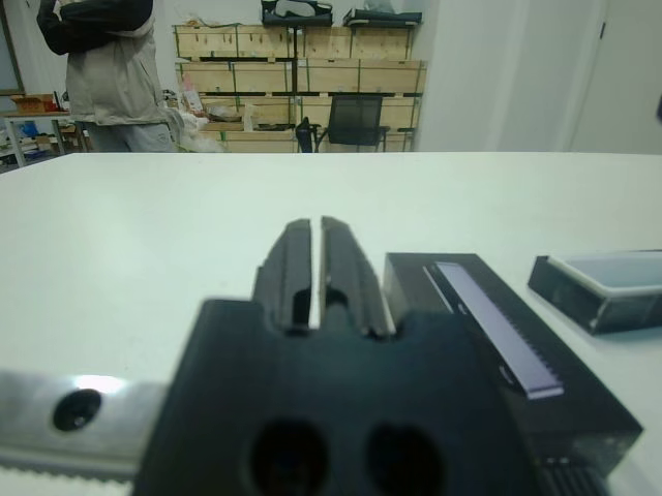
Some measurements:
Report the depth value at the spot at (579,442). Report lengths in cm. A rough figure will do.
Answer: It's about 7 centimeters away.
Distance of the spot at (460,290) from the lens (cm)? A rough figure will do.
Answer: 13 centimeters from the camera.
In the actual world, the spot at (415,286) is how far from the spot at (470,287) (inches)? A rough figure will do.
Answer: Best guess: 1 inch.
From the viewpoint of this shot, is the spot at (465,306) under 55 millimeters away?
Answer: no
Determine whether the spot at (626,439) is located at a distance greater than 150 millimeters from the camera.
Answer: no
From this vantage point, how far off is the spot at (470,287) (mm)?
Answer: Its depth is about 128 millimeters.
